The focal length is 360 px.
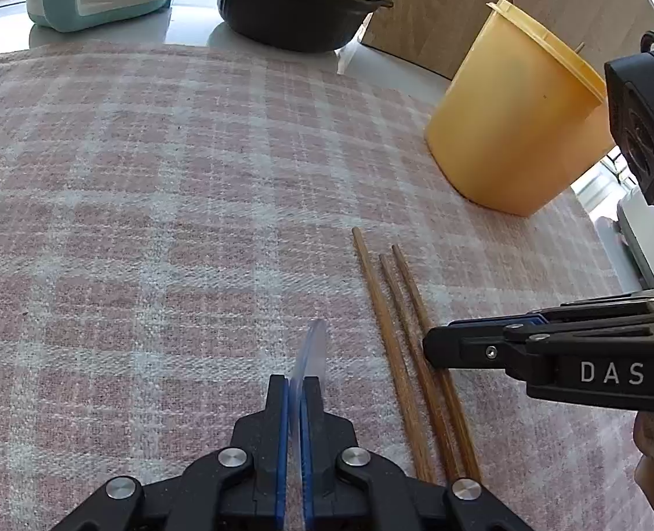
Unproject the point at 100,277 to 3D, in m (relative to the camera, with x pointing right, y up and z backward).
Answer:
(-0.091, -0.003, -0.124)

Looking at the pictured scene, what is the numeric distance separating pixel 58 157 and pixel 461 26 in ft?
1.60

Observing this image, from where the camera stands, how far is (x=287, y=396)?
10.4 cm

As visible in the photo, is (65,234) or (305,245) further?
(305,245)

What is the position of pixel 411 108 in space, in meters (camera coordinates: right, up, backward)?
(0.083, 0.151, -0.316)

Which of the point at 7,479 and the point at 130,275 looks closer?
the point at 7,479

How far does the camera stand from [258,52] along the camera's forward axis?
0.920 ft

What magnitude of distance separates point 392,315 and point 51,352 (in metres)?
0.15

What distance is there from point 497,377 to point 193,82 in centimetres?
27.1

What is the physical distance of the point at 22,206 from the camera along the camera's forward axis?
0.403 feet

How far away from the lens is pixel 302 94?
253 mm

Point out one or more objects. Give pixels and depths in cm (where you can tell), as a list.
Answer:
- clear plastic spoon (309, 346)
- checked table (114, 220): 14.0 cm

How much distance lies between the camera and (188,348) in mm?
125

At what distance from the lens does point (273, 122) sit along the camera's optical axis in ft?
0.72

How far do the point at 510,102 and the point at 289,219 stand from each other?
166mm

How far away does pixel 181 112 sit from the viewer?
194 mm

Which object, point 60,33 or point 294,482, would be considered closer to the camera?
point 294,482

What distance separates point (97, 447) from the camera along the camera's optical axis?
0.09 m
